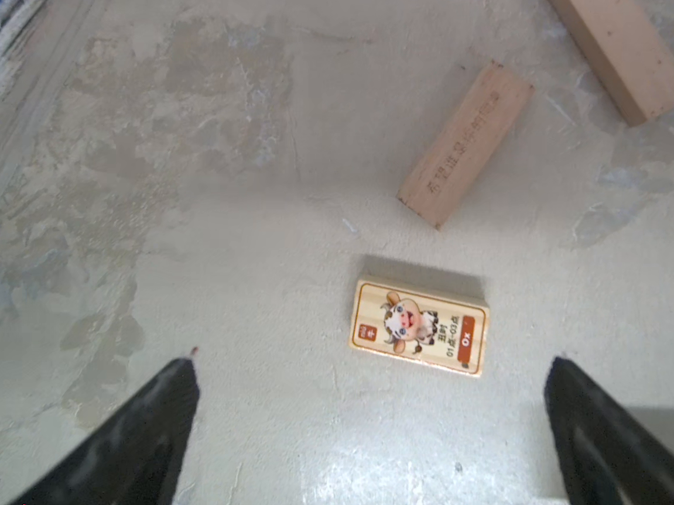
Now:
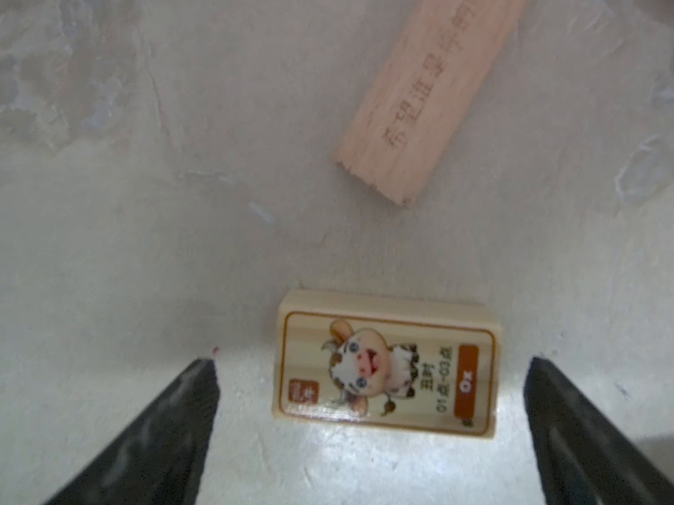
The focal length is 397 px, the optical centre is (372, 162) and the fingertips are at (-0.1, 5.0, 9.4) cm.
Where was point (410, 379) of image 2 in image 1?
[432, 333]
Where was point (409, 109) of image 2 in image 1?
[443, 172]
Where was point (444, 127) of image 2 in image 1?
[462, 185]
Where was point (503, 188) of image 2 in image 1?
[500, 226]
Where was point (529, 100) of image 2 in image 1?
[519, 172]
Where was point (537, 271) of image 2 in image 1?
[518, 281]
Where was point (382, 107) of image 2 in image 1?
[427, 169]
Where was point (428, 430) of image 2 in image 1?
[440, 367]
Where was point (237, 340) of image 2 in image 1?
[326, 302]
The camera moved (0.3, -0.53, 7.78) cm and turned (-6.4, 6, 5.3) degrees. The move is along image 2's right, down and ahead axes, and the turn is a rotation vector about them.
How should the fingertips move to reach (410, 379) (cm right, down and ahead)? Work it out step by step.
In image 1: (432, 333)
Lens distortion: small
Without the rotation = (432, 333) rotated by (6.4, -6, -5.3) degrees = (401, 277)
Parallax in y = 277 - 379 = -102 px
Pixels from centre = 277 - 162 = 115 px
Depth = (focal length × move down - pixels from centre × move ahead) / parallax = (397 × (-0.53) - 115 × 7.78) / (-102) = (-210.41 - 894.7) / (-102) = -1105.11 / (-102) = 10.8 cm
Right of the camera ≈ 1.0 cm
Down from the camera ≈ 5.5 cm
Offset = (right, down, depth) - fingertips = (1.0, 5.5, 10.8) - (-0.1, 5.0, 9.4) = (1.1, 0.5, 1.4) cm
Between the fingers? maybe
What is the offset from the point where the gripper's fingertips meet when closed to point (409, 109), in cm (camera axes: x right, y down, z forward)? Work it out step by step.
In image 1: (443, 172)
Lens distortion: small, but non-square pixels can throw off triangulation
Depth by eye ≈ 10.3 cm
Right of the camera = (x - centre x) × depth / focal length = (409 - 372) × 10.3 / 397 = 1.0 cm
Down from the camera = (y - centre y) × depth / focal length = (109 - 162) × 10.3 / 397 = -1.4 cm
Offset = (right, down, depth) - fingertips = (1.0, -1.4, 10.3) - (-0.1, 5.0, 9.4) = (1.1, -6.4, 0.9) cm
Between the fingers? no
